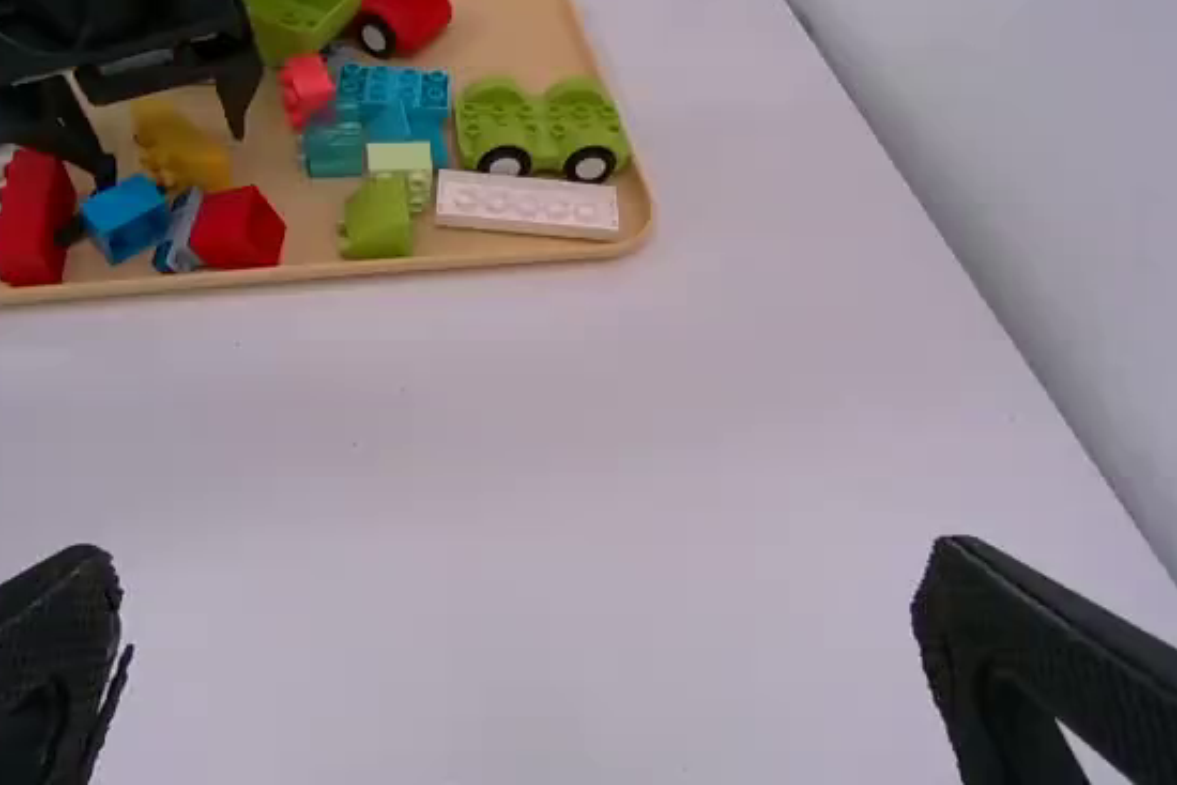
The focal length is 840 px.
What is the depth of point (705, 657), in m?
0.323
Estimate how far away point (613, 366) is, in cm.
40.2
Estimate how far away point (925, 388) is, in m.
0.419
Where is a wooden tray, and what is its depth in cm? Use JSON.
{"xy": [518, 26], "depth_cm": 55.6}
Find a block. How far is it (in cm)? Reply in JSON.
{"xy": [527, 206], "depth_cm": 44.1}
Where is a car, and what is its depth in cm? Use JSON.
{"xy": [566, 133], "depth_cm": 46.3}
